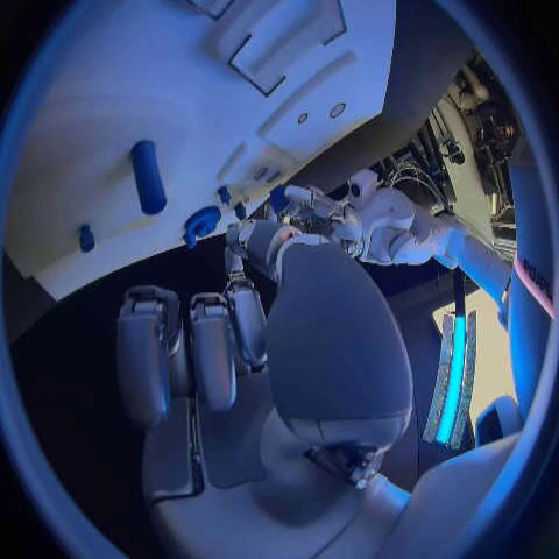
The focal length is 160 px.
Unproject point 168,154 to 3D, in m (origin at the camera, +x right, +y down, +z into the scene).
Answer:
(-0.086, -0.081, 0.093)

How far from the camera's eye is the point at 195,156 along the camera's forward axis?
0.116 meters

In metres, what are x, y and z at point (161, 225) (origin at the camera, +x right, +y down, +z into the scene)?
(-0.151, -0.058, 0.172)

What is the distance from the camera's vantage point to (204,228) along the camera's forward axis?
0.752 ft

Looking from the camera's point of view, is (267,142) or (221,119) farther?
(267,142)

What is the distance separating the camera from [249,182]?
0.695 ft

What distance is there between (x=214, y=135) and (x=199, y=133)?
1.5cm

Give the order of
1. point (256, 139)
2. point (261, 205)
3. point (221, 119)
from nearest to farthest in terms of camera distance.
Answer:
1. point (221, 119)
2. point (256, 139)
3. point (261, 205)

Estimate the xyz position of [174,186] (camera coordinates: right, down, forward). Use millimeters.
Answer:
(-104, -77, 131)

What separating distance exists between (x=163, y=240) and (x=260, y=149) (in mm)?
184

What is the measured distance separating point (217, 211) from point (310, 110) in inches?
6.78

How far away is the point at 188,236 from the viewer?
0.237m

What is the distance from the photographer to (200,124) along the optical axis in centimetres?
8.9

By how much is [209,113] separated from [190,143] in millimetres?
27

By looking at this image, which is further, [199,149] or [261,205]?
[261,205]

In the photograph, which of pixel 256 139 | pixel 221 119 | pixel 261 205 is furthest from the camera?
pixel 261 205

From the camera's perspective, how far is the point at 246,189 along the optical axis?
228 mm

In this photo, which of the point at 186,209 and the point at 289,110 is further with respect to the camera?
the point at 186,209

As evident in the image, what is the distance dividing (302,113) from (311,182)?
0.273m

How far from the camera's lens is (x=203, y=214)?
0.683 ft

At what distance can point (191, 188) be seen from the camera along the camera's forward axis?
153 millimetres

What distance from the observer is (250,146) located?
140 millimetres

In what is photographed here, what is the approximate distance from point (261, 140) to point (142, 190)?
124mm
